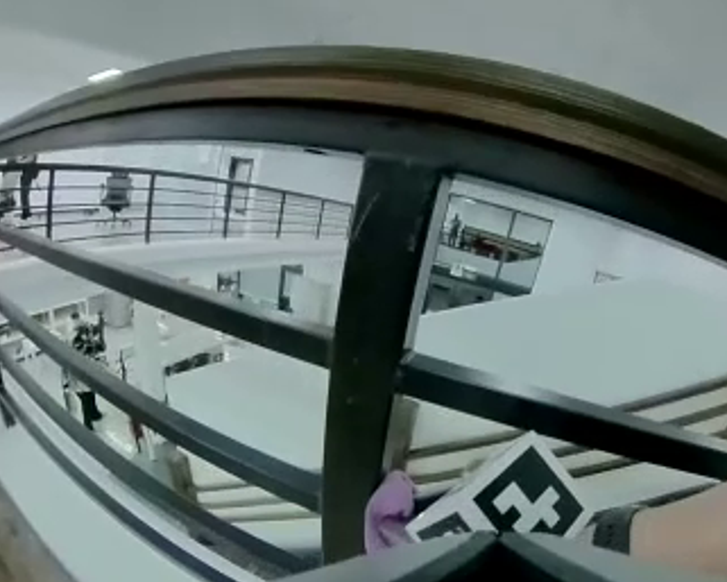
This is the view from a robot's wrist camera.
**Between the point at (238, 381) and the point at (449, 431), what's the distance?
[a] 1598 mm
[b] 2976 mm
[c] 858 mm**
a

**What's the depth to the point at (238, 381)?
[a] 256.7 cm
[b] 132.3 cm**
a

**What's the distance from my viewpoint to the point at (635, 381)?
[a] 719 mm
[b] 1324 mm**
b

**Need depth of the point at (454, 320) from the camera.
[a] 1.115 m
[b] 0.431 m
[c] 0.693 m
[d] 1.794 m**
d

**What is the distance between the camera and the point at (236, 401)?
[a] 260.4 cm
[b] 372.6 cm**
a

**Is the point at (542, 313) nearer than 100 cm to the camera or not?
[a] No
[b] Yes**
a

